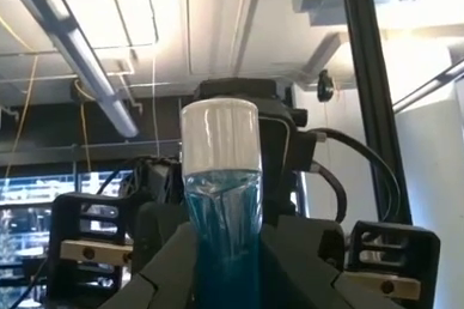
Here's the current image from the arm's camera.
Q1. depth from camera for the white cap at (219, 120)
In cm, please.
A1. 9.5 cm

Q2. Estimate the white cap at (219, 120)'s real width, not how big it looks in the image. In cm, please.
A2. 2.0 cm

